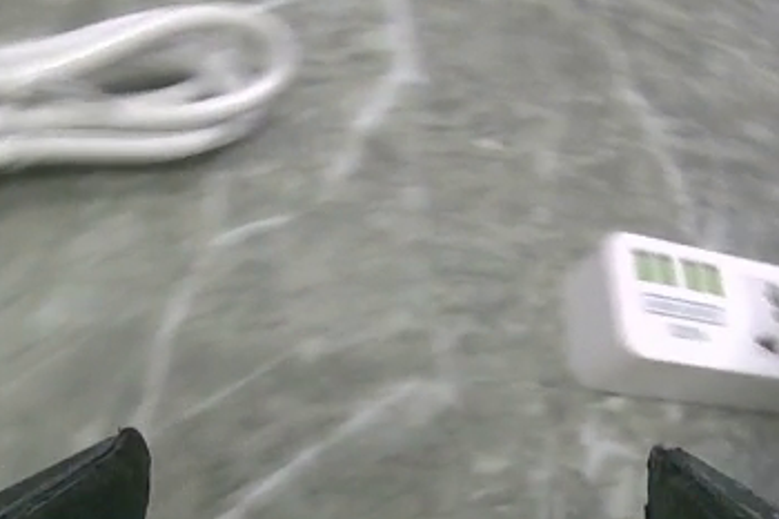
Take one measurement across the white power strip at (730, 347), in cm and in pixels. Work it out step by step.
Real size ~ 5.5 cm
Opposite edges: (722, 404), (744, 259)
Apparent size = sqrt((744 - 722)**2 + (404 - 259)**2) = 147 px
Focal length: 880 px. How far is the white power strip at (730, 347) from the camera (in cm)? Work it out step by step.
Distance from the camera = focal length * real size / apparent size = 880 * 5.5 / 147 = 32.9 cm
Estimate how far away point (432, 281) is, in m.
0.303
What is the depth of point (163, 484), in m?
0.238
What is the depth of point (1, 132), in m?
0.228
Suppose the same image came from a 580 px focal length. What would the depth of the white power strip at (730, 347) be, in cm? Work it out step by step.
Distance from the camera = focal length * real size / apparent size = 580 * 5.5 / 147 = 21.7 cm
